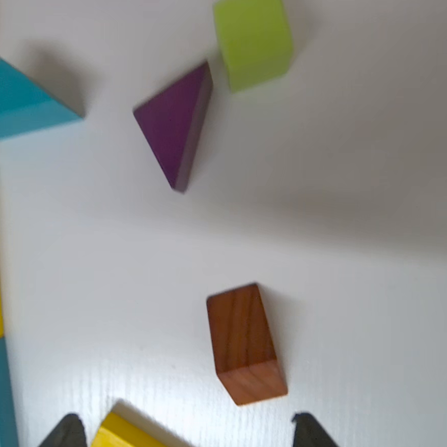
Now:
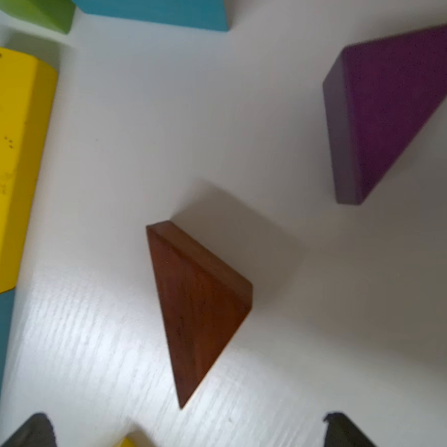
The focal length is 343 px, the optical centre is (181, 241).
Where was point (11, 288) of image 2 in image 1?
[0, 336]
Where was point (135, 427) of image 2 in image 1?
[115, 401]
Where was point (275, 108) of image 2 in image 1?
[127, 152]
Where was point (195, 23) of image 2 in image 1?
[62, 122]
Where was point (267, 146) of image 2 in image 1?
[131, 177]
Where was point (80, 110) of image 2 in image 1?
[12, 200]
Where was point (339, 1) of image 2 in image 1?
[141, 78]
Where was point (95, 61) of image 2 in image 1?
[12, 166]
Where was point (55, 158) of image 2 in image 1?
[5, 236]
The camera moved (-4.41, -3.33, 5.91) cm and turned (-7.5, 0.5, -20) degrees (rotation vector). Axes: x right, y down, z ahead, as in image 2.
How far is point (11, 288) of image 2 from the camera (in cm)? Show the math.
Match in image 1: (0, 336)
Lens distortion: small, but non-square pixels can throw off triangulation
Depth by eye ≈ 15.1 cm
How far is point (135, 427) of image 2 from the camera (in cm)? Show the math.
Match in image 1: (115, 401)
Lens distortion: small, but non-square pixels can throw off triangulation
Depth by eye ≈ 14.9 cm
